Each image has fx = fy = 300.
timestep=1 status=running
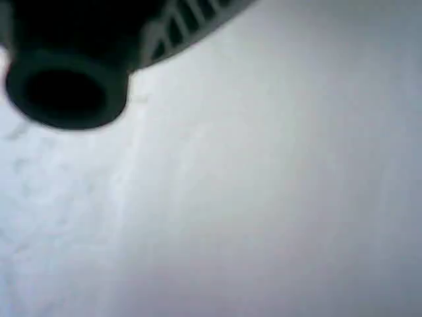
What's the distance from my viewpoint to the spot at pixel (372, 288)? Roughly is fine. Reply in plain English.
Depth: 243 millimetres.
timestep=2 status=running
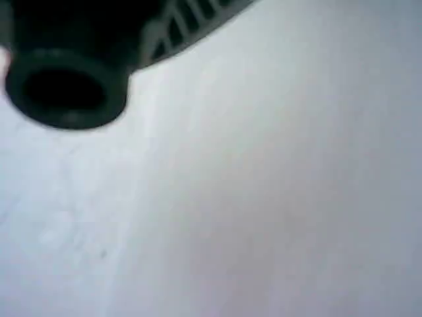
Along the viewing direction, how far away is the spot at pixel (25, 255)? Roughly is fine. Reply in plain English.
247 millimetres.
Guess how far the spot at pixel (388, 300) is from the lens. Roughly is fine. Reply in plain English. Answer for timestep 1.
Roughly 245 millimetres.
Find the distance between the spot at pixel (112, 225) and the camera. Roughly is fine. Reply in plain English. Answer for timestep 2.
It's about 255 millimetres away.
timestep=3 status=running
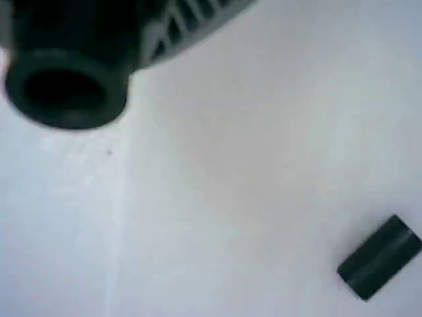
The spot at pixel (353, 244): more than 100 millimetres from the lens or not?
yes
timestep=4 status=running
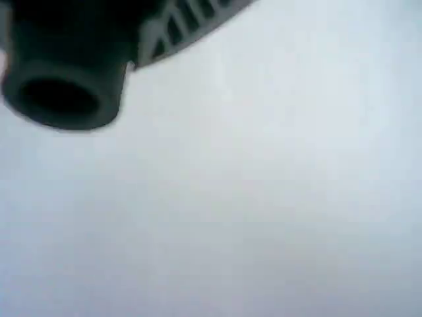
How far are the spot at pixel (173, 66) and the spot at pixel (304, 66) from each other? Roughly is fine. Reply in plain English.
About 71 millimetres apart.
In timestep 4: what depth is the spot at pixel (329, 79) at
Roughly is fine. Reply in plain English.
Depth: 160 millimetres.
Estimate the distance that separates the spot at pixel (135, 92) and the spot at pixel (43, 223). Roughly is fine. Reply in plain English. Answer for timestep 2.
Around 136 millimetres, point to point.
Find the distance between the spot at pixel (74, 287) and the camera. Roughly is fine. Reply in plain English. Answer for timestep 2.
It's about 247 millimetres away.
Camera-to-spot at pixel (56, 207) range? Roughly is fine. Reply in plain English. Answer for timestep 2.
The depth is 254 millimetres.
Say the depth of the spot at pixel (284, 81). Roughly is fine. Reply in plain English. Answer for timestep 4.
About 163 millimetres from the camera.
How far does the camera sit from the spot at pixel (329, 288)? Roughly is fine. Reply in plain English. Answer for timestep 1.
Maybe 242 millimetres.
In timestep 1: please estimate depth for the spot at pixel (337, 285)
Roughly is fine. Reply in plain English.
About 242 millimetres from the camera.
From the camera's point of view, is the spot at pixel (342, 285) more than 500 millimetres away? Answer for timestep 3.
no
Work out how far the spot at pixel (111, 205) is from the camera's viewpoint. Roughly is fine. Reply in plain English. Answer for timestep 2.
256 millimetres.
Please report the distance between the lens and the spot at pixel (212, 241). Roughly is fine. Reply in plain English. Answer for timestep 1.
Its depth is about 234 millimetres.
